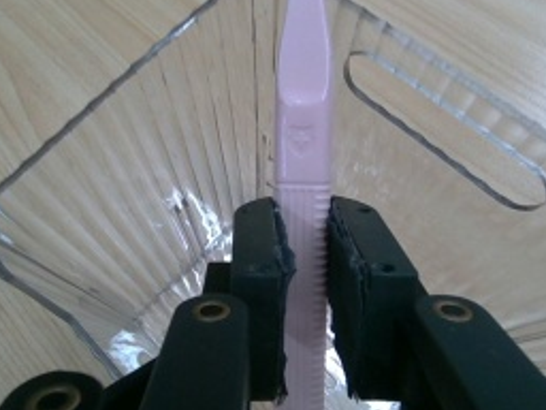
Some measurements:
The z-distance from the camera to the spot at (124, 129) is 109mm.
The difference in camera distance, the spot at (173, 1) minus the spot at (222, 69), is 137mm.
The distance from the camera to the spot at (487, 43) is 251mm.
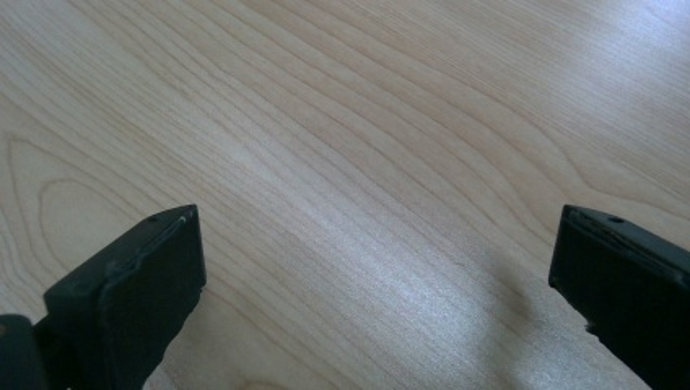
The z-distance from the camera to the spot at (20, 197) is 122mm.
The difference in camera distance, the spot at (243, 151) minus the spot at (244, 296), is 23mm.
The distance from the camera to the spot at (419, 54) is 153mm.
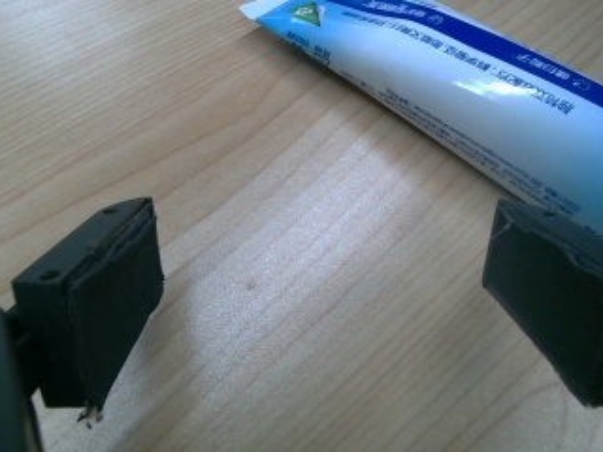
The z-distance from the camera to the spot at (381, 125) is 143mm.
The distance from the camera to the spot at (443, 245) is 124mm.
